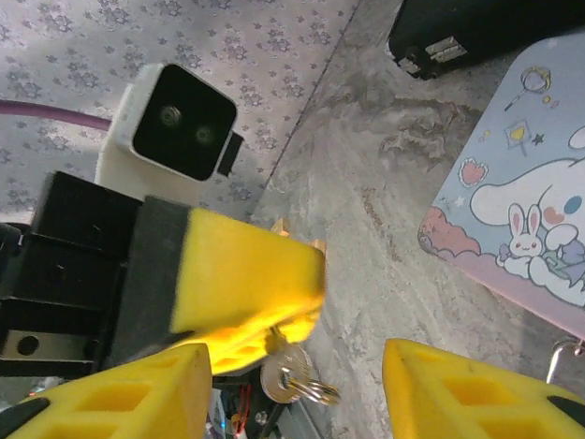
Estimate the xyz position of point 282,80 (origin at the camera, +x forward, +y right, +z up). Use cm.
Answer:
(68.7, -1.9, 26.3)

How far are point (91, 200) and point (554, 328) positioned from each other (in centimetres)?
23.9

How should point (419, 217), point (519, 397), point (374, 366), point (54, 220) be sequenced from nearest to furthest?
point (519, 397), point (54, 220), point (374, 366), point (419, 217)

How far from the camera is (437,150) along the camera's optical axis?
340 mm

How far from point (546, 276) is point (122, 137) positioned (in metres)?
0.178

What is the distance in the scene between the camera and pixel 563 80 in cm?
17.2

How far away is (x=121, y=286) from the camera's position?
12.8 centimetres

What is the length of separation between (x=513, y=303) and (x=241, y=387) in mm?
330

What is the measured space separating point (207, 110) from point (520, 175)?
148 mm

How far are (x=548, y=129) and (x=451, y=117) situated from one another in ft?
0.602

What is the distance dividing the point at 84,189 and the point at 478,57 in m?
0.341

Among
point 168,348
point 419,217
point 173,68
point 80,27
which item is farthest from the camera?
point 80,27

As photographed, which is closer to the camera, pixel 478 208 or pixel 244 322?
pixel 244 322

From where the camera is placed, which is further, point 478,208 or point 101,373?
point 478,208

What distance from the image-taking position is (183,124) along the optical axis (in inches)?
5.84

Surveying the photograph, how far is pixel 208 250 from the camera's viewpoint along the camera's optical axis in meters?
0.096

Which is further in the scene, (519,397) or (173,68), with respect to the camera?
(173,68)

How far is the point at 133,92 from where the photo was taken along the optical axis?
0.480ft

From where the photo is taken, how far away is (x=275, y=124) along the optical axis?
2.301 feet

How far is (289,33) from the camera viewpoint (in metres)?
0.673

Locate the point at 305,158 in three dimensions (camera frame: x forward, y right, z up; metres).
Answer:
(0.596, 0.021, 0.099)

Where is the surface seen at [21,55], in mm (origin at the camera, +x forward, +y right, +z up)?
(551, -410, 248)

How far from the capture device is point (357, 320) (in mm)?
338
